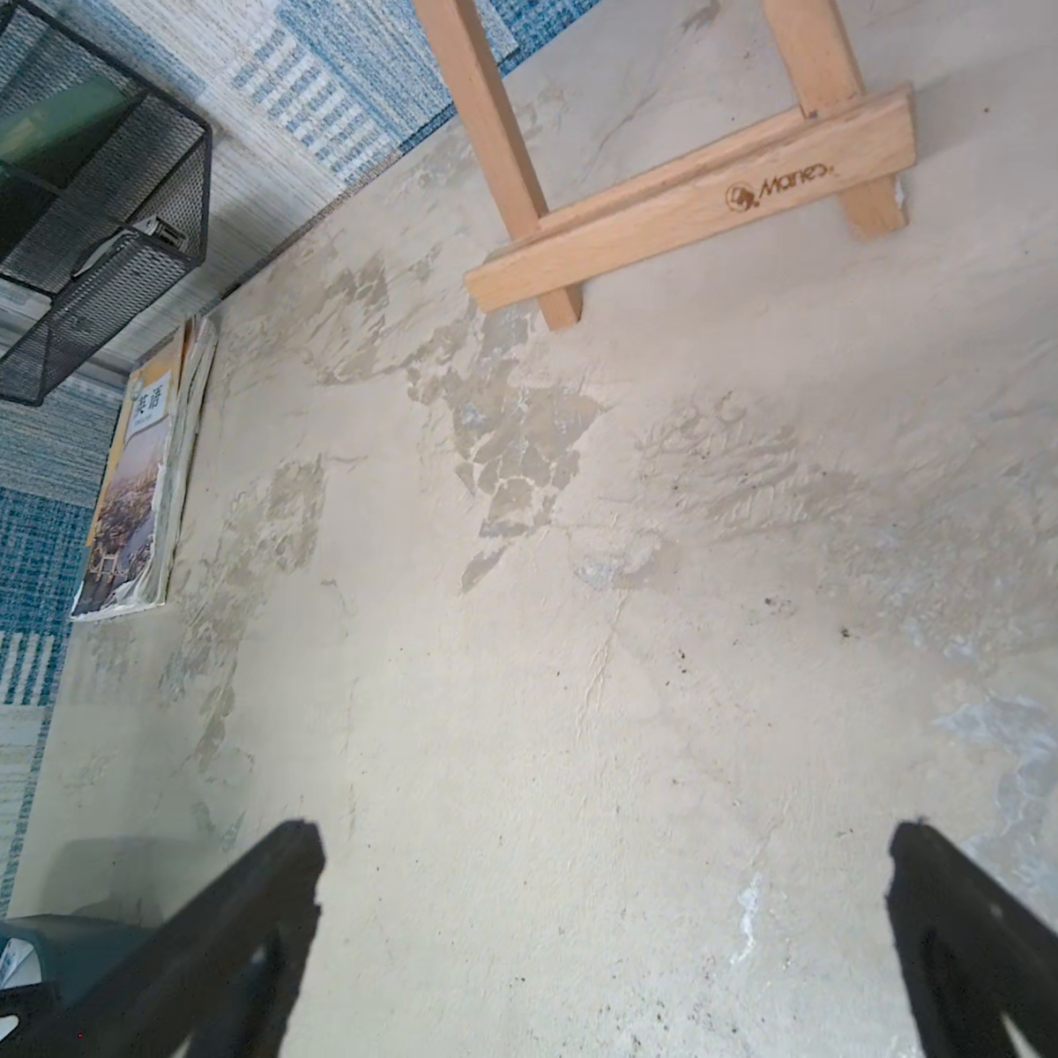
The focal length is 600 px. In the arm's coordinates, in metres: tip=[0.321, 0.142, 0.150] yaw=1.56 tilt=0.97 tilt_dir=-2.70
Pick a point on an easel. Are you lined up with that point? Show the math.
Easel: pixel (828, 148)
Going straight down, the gripper lands at: (822, 818)
Offset right in the picture: about 0.042 m
Offset up in the picture: about 0.194 m
Picture right, in the arm's axes = (cos(yaw), sin(yaw)) = (cos(1.56), sin(1.56)) = (0.011, 1.000)
Picture up, in the arm's axes = (-sin(yaw), cos(yaw)) = (-1.000, 0.011)
Move = offset right * picture right + offset up * picture up = 0.042 * (0.011, 1.000) + 0.194 * (-1.000, 0.011) = (-0.194, 0.044) m
New position = tip + move = (0.321, 0.142) + (-0.194, 0.044) = (0.127, 0.186) m
Length of the move = sqrt((-0.194)^2 + 0.044^2) = 0.199 m
Lined up (within 0.02 m)? 0.199 >= 0.02, so no
